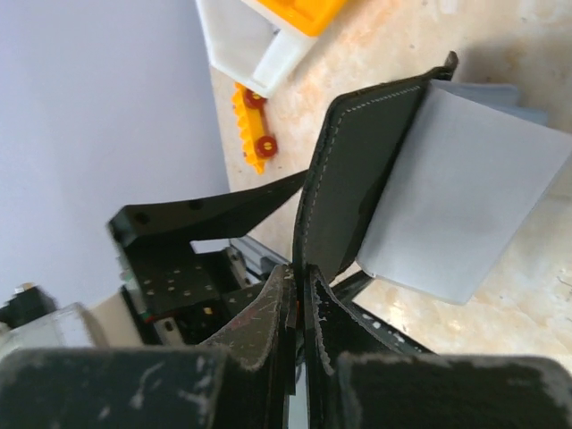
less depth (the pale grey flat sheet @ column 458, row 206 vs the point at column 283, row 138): the pale grey flat sheet @ column 458, row 206
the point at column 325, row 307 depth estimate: 4 in
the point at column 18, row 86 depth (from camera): 25 in
